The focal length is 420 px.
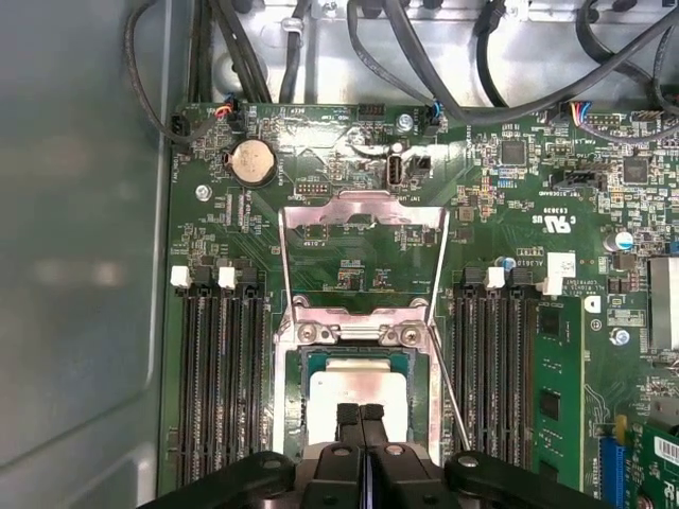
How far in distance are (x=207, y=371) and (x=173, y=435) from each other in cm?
3.3

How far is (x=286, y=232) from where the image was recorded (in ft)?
0.63

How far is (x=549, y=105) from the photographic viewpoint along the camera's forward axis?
192 millimetres

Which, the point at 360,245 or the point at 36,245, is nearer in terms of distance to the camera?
the point at 36,245

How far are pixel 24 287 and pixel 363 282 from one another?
0.418 feet

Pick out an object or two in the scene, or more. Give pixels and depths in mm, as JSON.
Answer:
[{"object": "cpu cover", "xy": [309, 225], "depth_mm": 193}]

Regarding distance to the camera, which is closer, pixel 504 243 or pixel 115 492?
pixel 115 492

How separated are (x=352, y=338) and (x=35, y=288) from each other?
0.394ft

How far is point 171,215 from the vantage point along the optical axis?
198mm

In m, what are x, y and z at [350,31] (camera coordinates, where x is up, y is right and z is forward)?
(0.083, 0.005, 0.152)

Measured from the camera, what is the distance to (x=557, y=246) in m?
0.20

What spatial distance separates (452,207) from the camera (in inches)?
7.74

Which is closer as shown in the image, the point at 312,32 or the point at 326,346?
the point at 326,346

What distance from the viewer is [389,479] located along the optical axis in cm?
9.6

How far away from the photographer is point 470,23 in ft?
0.70

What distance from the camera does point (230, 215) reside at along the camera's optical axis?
19.8 cm

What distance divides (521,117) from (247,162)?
0.13 meters

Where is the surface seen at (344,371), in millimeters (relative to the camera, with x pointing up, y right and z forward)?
(-49, 3, 185)
